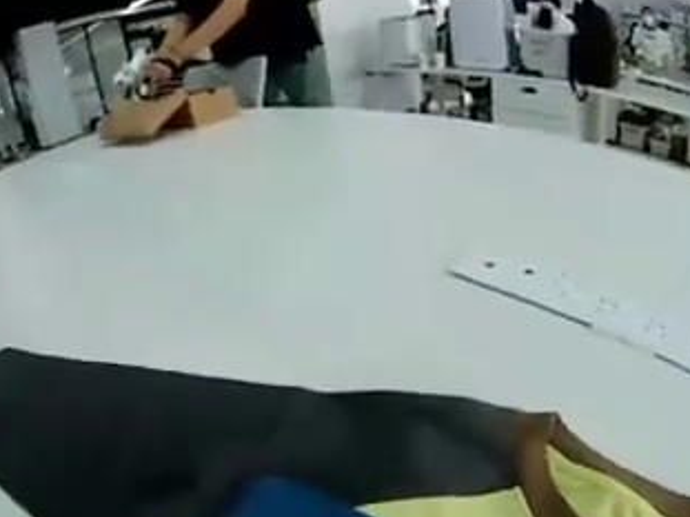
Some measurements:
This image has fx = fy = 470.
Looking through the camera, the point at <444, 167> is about 0.651 metres away.
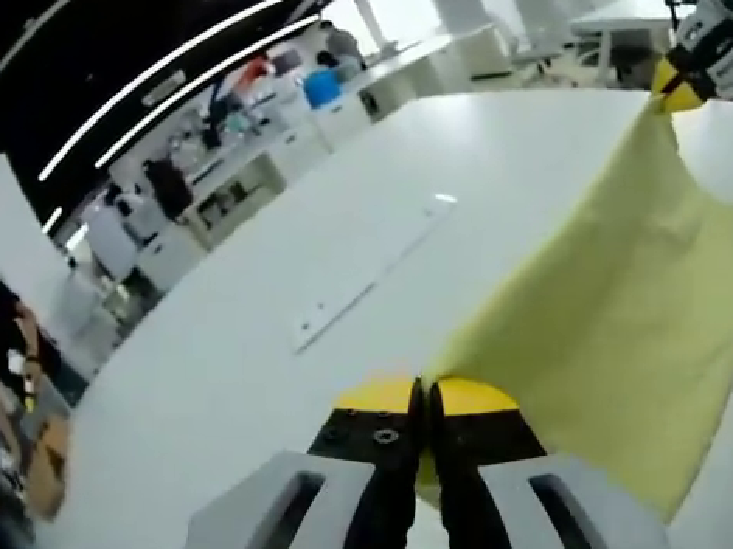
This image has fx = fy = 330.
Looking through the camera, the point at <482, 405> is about 0.093 metres away.
